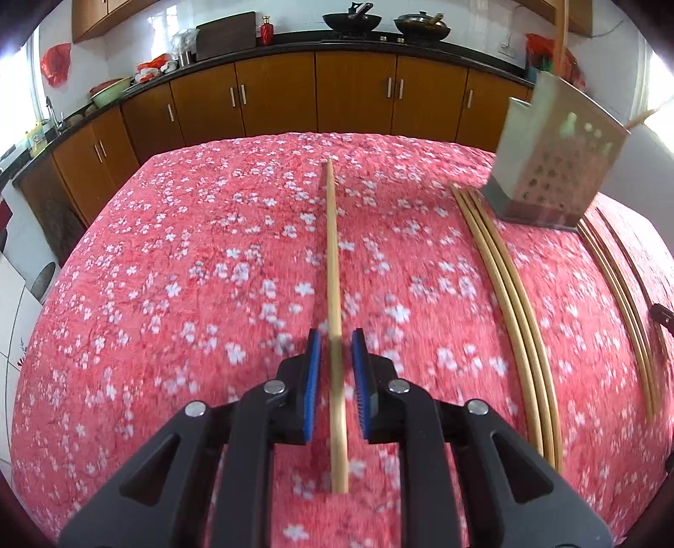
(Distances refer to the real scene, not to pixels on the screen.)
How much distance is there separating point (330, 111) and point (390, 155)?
3.443 feet

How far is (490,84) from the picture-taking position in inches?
34.47

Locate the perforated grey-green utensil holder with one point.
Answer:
[552,168]

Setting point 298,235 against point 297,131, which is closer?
point 298,235

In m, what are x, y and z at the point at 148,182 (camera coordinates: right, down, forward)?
(-0.233, -0.116, 0.244)

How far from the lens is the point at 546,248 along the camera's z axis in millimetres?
174

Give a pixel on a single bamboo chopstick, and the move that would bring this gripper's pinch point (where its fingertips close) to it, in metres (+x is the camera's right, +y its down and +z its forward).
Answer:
(332,235), offset (-0.002, -0.061, 0.042)

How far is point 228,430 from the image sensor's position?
6.5cm

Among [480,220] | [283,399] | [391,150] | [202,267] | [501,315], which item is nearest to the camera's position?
[283,399]

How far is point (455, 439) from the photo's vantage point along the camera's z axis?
6.2 cm

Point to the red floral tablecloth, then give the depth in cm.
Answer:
(189, 274), 15.4 cm

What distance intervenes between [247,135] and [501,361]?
54.60 inches

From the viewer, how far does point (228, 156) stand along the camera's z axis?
0.262 metres

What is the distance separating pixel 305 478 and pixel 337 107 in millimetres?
1316

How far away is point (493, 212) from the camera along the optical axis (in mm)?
202

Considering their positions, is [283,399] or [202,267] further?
[202,267]

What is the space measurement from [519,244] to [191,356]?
0.811ft

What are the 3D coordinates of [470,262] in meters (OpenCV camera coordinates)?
(0.093, -0.009, 0.162)

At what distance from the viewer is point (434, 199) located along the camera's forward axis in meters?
0.207

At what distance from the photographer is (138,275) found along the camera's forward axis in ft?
0.502
